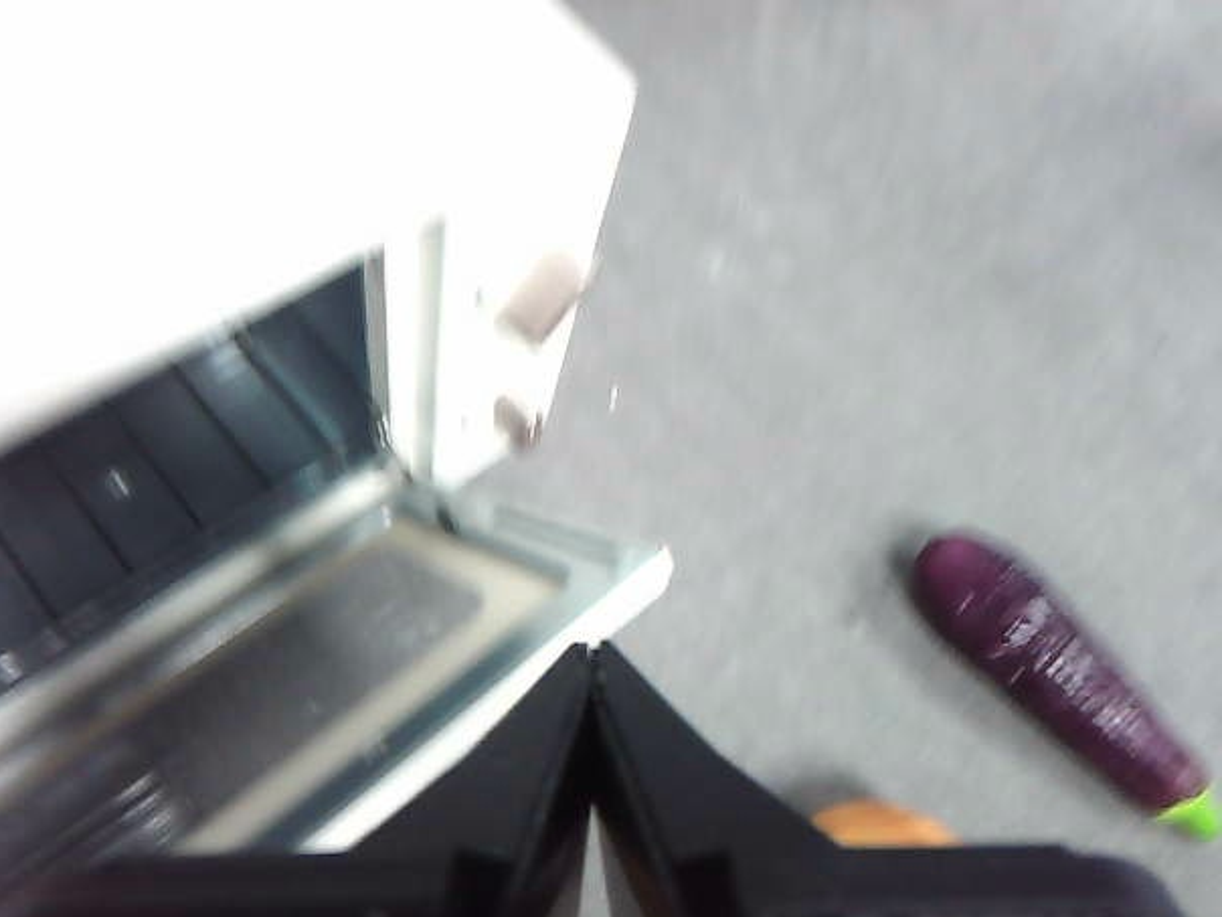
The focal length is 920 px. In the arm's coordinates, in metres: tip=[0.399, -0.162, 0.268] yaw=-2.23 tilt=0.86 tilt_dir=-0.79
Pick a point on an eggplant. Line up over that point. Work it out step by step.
Eggplant: at (1059, 675)
Going straight down, the gripper lands at: (499, 886)
Gap right in the image ≈ 0.233 m
Gap up in the image ≈ 0.082 m
Image right, in the arm's axes = (cos(yaw), sin(yaw)) = (cos(-2.23), sin(-2.23)) = (-0.612, -0.790)
Image up, in the arm's axes = (-sin(yaw), cos(yaw)) = (0.790, -0.612)
Move = gap right × image right + gap up × image up = 0.233 × (-0.612, -0.790) + 0.082 × (0.790, -0.612) = (-0.078, -0.234) m
Goal = tip + move = (0.399, -0.162) + (-0.078, -0.234) = (0.321, -0.396) m
Length of the move = √((-0.078)² + (-0.234)²) = 0.247 m
Lined up to begin with (within 0.02 m)? 0.247 ≥ 0.02, so no
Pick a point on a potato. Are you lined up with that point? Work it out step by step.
Potato: at (883, 822)
Going straight down, the gripper lands at: (499, 886)
Gap right in the image ≈ 0.136 m
Gap up in the image ≈ 0.018 m
Image right, in the arm's axes = (cos(yaw), sin(yaw)) = (cos(-2.23), sin(-2.23)) = (-0.612, -0.790)
Image up, in the arm's axes = (-sin(yaw), cos(yaw)) = (0.790, -0.612)
Move = gap right × image right + gap up × image up = 0.136 × (-0.612, -0.790) + 0.018 × (0.790, -0.612) = (-0.069, -0.118) m
Goal = tip + move = (0.399, -0.162) + (-0.069, -0.118) = (0.330, -0.280) m
Length of the move = √((-0.069)² + (-0.118)²) = 0.137 m
Lined up (within 0.02 m)? 0.137 ≥ 0.02, so no
